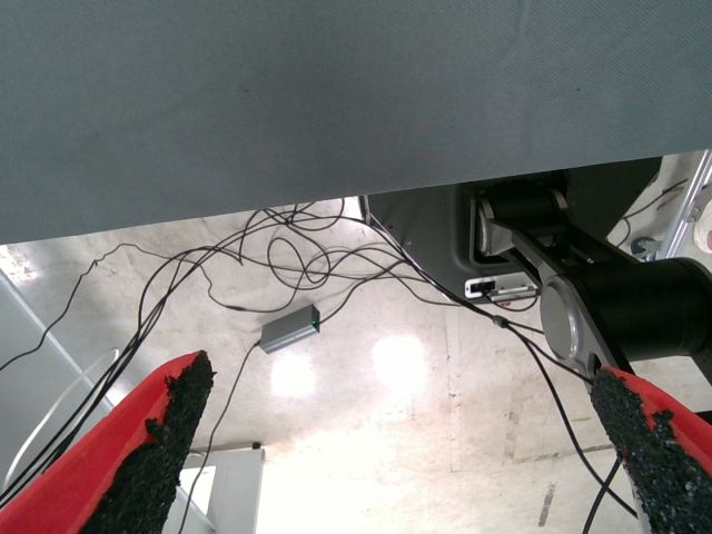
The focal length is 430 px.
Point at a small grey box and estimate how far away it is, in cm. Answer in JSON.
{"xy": [297, 325], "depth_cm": 138.2}
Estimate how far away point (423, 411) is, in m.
1.828
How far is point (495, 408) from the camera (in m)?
1.858
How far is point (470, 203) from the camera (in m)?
0.882
